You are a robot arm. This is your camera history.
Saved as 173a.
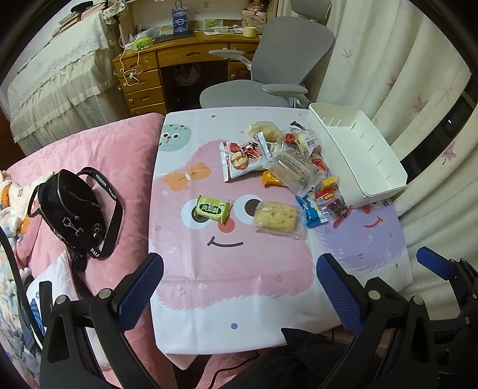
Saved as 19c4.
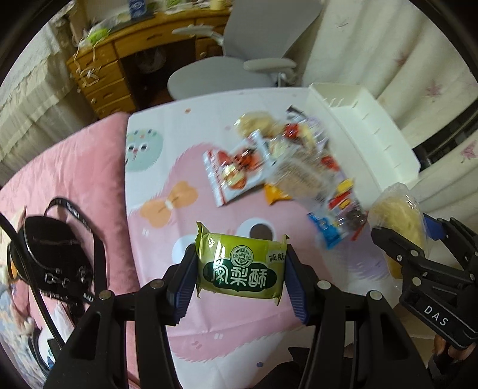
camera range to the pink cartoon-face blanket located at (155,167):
33.7 cm
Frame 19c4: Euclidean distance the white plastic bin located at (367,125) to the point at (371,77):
16.1 cm
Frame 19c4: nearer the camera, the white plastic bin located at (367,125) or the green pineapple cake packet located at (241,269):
The green pineapple cake packet
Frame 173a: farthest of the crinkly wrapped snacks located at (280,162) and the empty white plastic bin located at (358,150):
The empty white plastic bin
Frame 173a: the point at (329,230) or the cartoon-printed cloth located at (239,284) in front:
The cartoon-printed cloth located at (239,284)
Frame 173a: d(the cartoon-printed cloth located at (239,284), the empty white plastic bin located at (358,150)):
55.3 cm
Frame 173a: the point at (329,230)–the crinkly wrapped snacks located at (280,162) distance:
18.6 cm
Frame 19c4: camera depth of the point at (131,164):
33.6 cm
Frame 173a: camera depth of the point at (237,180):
42.1 cm
